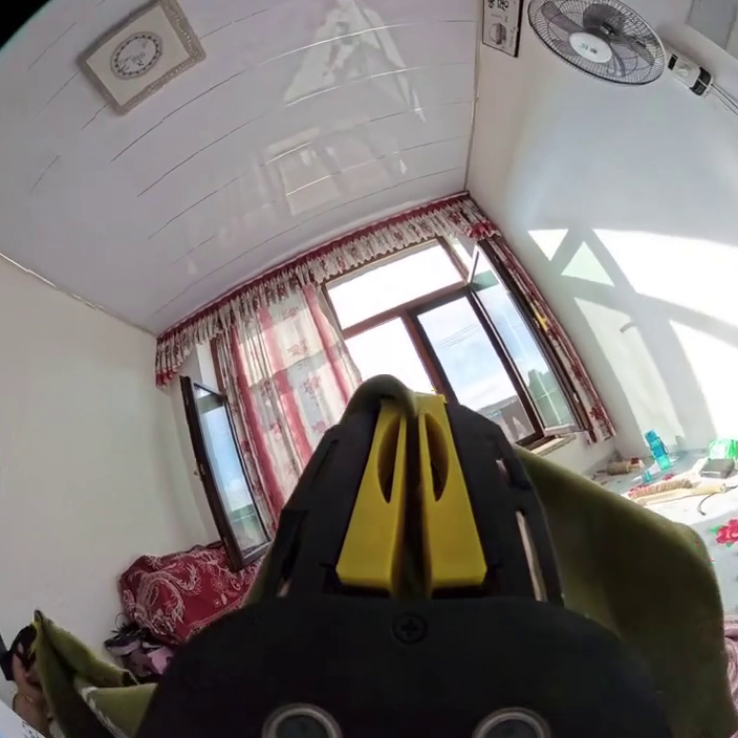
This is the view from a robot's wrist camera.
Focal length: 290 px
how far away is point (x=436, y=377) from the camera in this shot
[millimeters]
approx. 2168 mm
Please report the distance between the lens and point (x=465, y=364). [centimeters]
approx. 221.0 cm
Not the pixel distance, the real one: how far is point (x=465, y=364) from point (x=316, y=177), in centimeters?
approx. 178.4 cm
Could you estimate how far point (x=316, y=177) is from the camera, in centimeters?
approx. 186.9 cm
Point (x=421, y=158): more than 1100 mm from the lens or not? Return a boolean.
true
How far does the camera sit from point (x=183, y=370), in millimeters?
approx. 2278 mm
